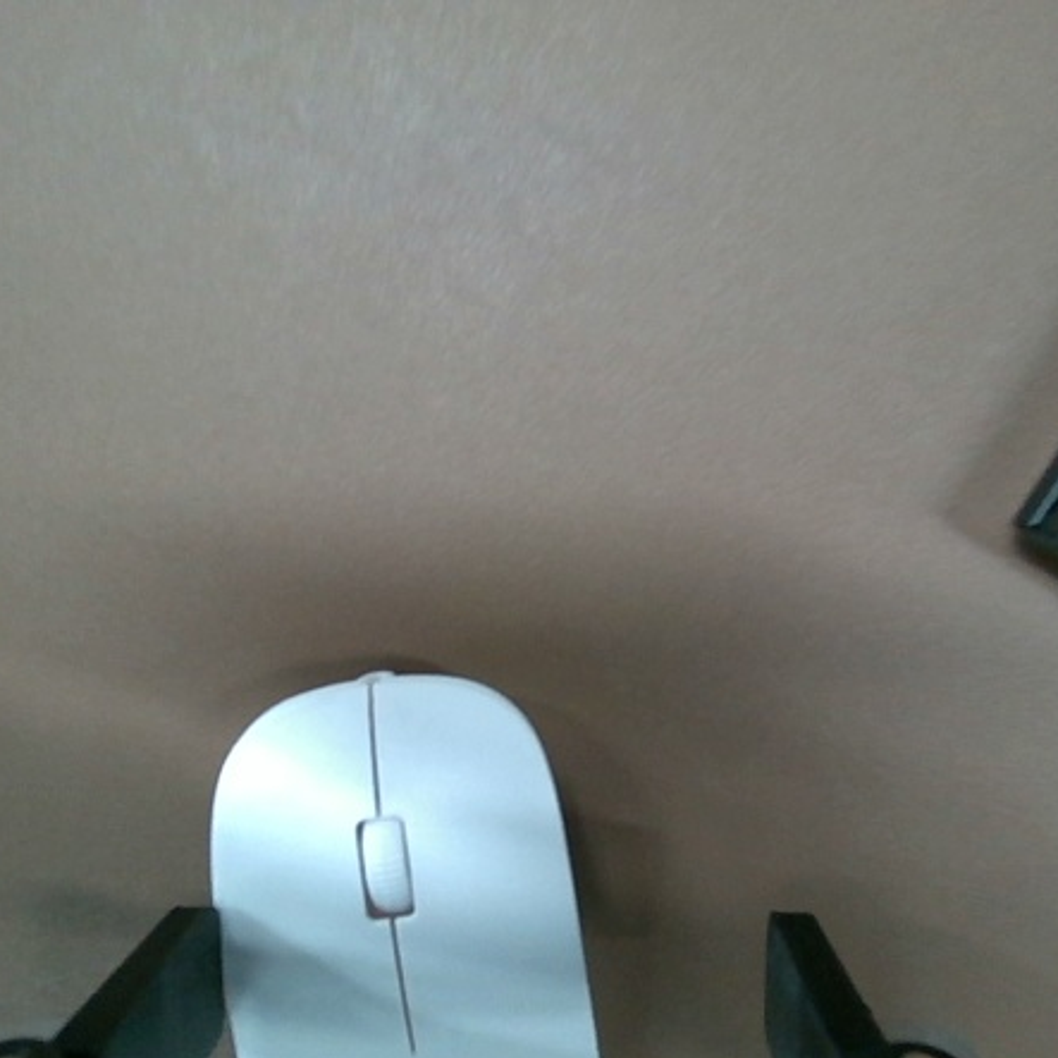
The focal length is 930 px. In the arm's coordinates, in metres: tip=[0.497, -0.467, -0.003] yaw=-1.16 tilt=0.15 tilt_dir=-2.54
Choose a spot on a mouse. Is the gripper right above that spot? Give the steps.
Mouse: pixel (407, 977)
Spot straight below the gripper: (496, 933)
Offset right in the picture ≈ -0.014 m
Offset up in the picture ≈ 0.003 m
Picture right, in the arm's axes = (cos(yaw), sin(yaw)) = (cos(-1.16), sin(-1.16)) = (0.399, -0.917)
Picture up, in the arm's axes = (-sin(yaw), cos(yaw)) = (0.917, 0.399)
Move = offset right * picture right + offset up * picture up = -0.014 * (0.399, -0.917) + 0.003 * (0.917, 0.399) = (-0.003, 0.014) m
Target = tip + move = (0.497, -0.467) + (-0.003, 0.014) = (0.494, -0.453) m
Length of the move = sqrt((-0.003)^2 + 0.014^2) = 0.014 m
Lined up (within 0.02 m)? 0.014 < 0.02, so yes
